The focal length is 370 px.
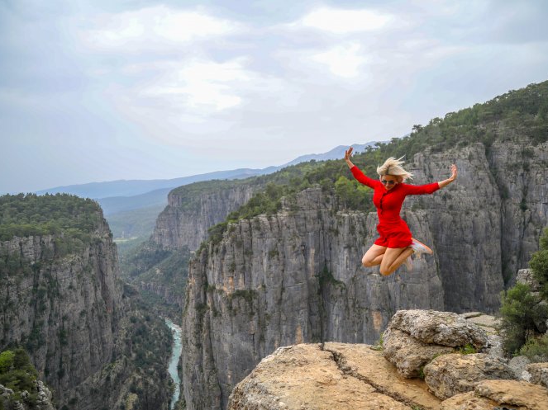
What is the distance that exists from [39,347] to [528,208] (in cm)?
7231

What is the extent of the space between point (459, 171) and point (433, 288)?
56.2ft

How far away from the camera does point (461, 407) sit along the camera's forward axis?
6184 mm

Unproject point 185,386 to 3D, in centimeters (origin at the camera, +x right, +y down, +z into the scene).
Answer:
(-1336, 2752, 5679)

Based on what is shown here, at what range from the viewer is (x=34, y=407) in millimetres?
27775

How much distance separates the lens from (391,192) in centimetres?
877

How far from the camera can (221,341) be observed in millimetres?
50665

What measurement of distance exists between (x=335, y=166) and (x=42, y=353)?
53.5 meters

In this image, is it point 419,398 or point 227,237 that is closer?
point 419,398

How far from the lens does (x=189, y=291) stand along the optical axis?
2238 inches

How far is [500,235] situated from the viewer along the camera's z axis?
169 feet

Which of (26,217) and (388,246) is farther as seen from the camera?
(26,217)

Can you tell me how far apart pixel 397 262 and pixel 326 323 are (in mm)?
46486

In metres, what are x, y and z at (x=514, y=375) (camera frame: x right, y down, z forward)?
(4.84, 3.44, 7.51)

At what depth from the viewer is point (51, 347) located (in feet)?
192

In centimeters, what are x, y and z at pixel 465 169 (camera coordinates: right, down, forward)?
(2595, -480, 5054)

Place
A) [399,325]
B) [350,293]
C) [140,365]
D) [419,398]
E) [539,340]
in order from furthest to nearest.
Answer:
[140,365], [350,293], [539,340], [399,325], [419,398]

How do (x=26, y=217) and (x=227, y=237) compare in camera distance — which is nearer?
(x=227, y=237)

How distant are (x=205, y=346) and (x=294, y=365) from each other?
4713 cm

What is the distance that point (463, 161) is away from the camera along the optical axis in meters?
50.8

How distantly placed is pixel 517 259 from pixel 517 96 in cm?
2552

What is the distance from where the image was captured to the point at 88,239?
7246cm

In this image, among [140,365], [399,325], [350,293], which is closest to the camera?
[399,325]
